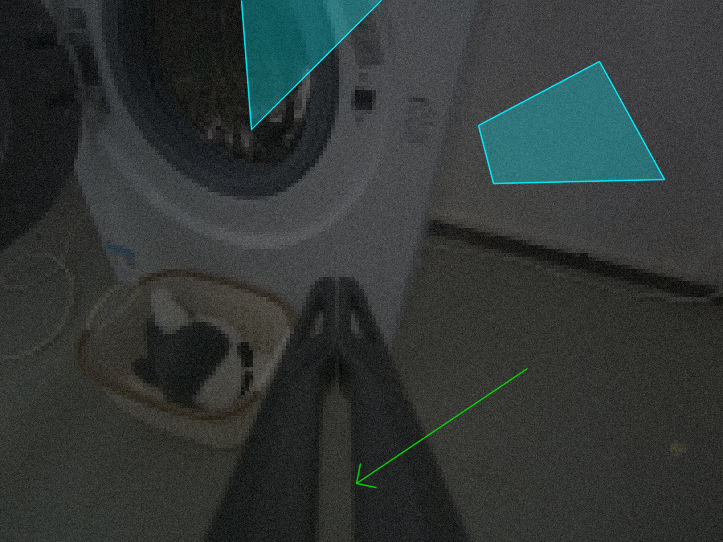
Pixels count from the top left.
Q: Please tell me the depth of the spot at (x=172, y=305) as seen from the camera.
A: 0.588m
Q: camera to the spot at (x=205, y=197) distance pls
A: 0.564m
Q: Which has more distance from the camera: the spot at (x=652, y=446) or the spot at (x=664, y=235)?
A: the spot at (x=664, y=235)
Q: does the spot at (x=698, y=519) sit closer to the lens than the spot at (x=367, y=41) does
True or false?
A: false
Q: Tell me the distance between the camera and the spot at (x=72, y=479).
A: 0.492m
